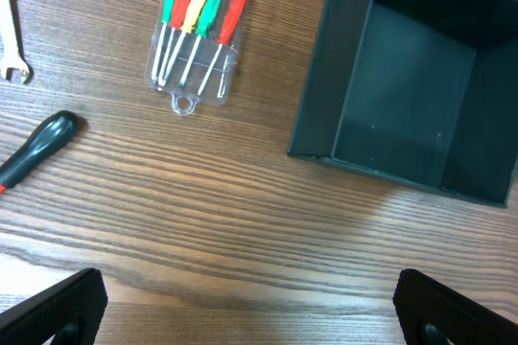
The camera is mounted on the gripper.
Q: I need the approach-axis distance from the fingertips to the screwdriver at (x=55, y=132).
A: Approx. 15.9 centimeters
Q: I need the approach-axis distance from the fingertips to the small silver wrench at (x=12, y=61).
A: Approx. 18.3 centimeters
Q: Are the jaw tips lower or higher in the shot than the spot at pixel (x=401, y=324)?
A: Higher
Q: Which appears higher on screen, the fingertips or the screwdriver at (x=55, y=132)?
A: The screwdriver at (x=55, y=132)
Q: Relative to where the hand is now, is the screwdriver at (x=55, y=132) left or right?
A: Left
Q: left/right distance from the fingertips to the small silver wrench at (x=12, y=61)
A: Left 18.7 centimeters
